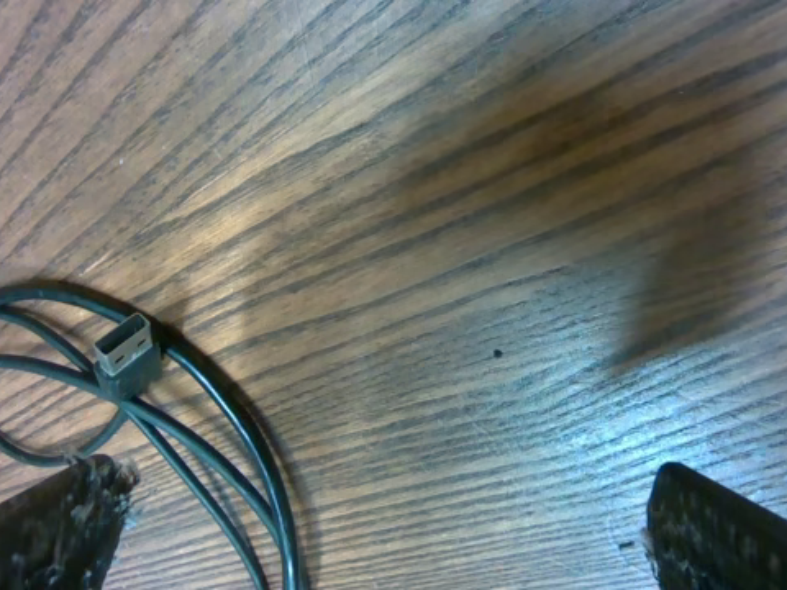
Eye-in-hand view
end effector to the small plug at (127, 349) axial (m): 0.038
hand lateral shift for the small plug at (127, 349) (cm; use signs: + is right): -6.4
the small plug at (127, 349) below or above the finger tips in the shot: above
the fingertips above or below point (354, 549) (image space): above
